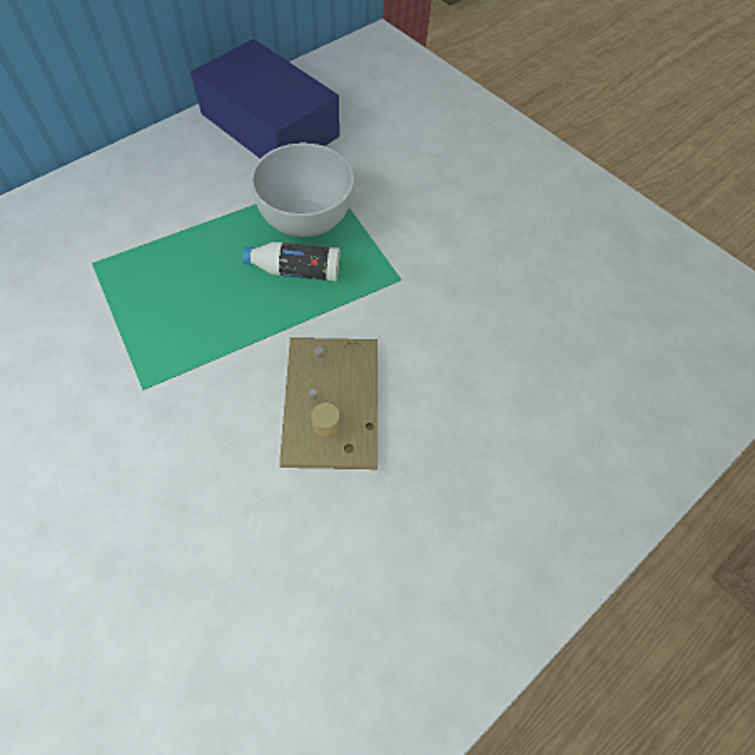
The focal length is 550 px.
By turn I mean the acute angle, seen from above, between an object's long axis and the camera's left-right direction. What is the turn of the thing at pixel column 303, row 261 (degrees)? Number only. 5
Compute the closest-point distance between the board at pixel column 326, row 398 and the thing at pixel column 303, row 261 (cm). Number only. 11
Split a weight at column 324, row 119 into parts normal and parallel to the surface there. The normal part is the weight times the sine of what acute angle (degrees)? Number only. 0
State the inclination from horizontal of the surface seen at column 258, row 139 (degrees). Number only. 90
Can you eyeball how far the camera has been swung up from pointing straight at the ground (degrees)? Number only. 29
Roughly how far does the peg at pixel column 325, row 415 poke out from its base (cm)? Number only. 3
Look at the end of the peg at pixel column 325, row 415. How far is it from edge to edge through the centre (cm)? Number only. 4
